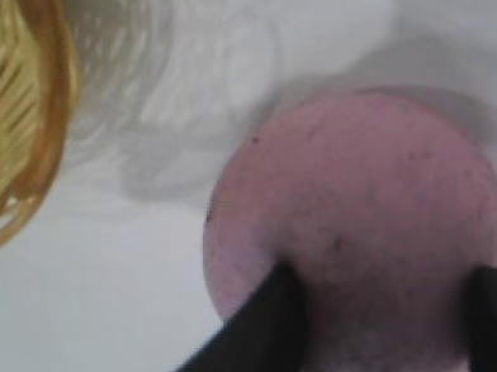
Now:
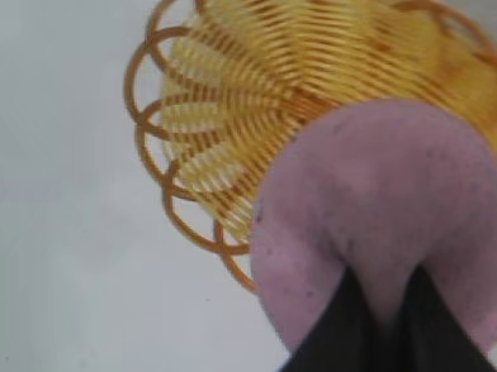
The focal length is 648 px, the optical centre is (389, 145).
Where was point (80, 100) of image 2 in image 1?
out of view
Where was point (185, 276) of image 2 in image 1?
out of view
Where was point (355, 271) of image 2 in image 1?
moved
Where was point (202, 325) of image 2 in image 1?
out of view
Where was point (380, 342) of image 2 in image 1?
on the gripper
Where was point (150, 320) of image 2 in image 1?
out of view
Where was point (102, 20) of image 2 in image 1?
out of view
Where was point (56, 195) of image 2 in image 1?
out of view
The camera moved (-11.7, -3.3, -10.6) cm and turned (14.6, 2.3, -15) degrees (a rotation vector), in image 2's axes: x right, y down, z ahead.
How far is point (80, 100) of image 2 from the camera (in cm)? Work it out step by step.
In image 1: out of view, so can't triangulate
Depth by eye ≈ 30.5 cm
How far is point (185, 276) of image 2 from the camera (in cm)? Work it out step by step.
In image 1: out of view, so can't triangulate
Depth by eye ≈ 30.6 cm
